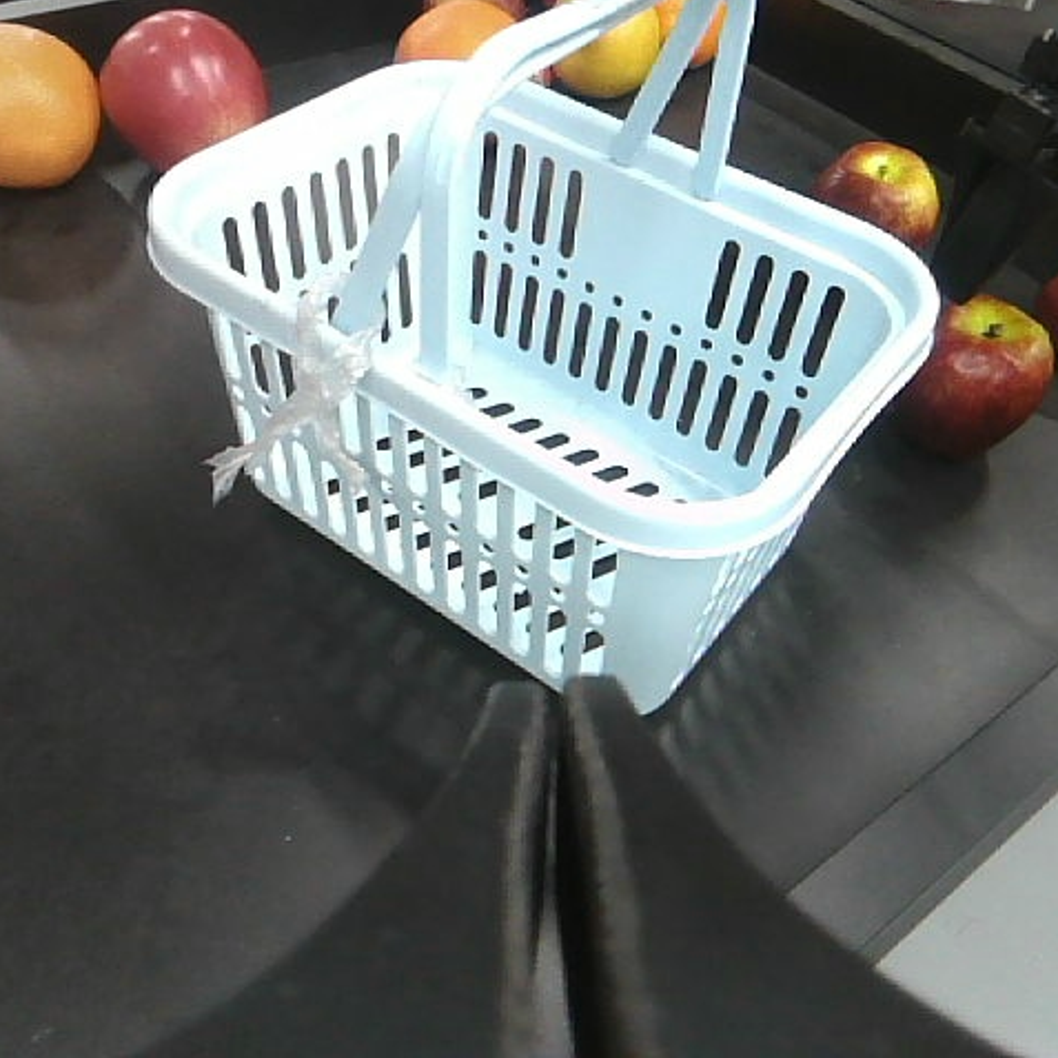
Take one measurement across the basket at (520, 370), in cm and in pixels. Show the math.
Real size ≈ 25.0 cm
Opposite edges: (293, 513), (798, 196)
Size in the image = sqrt((798 - 293)^2 + (513 - 196)^2) = 596 px
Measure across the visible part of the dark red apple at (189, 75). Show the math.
Real size ≈ 9.0 cm
Opposite edges: (110, 117), (246, 47)
Size in the image = sqrt((246 - 110)^2 + (117 - 47)^2) = 153 px
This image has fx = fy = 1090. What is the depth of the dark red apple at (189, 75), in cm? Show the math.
Distance from the camera = focal length * real size / size in the image = 1090 * 9.0 / 153 = 64.1 cm
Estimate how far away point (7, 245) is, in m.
0.636
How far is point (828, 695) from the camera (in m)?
0.457
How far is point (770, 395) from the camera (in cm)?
48.5
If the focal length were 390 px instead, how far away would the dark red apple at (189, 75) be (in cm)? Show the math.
Distance from the camera = focal length * real size / size in the image = 390 * 9.0 / 153 = 22.9 cm
